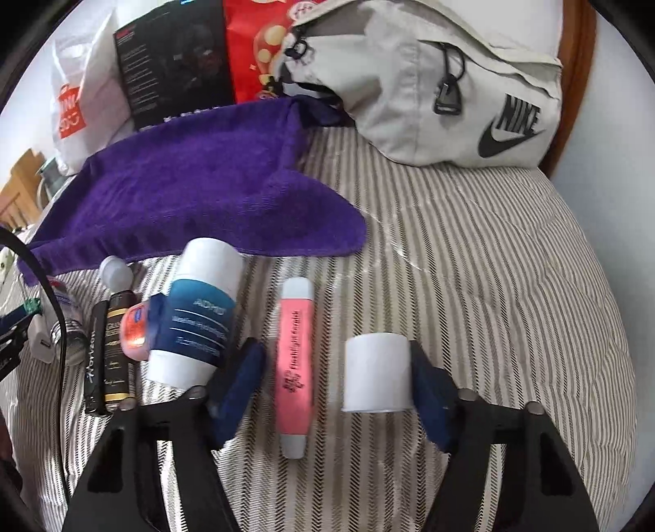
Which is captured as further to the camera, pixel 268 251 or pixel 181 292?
pixel 268 251

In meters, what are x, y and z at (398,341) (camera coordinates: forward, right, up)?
(0.101, 0.028, -0.026)

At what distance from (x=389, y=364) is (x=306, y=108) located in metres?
0.27

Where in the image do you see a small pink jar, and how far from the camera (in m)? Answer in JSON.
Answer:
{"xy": [137, 327], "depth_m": 0.103}

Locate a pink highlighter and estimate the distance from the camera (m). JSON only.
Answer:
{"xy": [294, 368], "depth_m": 0.110}

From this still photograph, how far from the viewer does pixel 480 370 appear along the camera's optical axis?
0.11 m

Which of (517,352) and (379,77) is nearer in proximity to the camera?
(517,352)

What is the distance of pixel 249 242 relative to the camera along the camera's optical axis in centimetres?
14.2

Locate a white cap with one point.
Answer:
[115, 270]

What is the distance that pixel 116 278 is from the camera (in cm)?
12.4

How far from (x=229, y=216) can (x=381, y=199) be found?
11.5 centimetres

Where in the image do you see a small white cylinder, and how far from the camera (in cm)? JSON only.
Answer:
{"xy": [377, 373], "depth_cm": 9.4}

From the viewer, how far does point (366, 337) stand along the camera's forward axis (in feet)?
0.33

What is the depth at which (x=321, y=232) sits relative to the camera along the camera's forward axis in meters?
0.14

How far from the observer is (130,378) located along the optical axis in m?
0.10

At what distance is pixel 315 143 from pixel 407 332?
0.704ft

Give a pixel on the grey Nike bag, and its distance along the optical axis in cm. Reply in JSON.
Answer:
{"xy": [430, 94], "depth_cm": 15.1}

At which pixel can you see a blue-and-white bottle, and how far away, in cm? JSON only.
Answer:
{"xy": [197, 323], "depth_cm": 9.5}

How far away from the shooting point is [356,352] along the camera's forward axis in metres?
0.10

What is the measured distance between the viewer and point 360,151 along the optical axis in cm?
23.0

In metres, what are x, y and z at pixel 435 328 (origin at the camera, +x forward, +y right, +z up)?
(0.128, 0.056, -0.027)

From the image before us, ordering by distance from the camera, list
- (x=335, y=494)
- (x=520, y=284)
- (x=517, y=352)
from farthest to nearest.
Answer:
(x=520, y=284) → (x=517, y=352) → (x=335, y=494)

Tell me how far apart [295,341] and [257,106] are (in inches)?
10.57
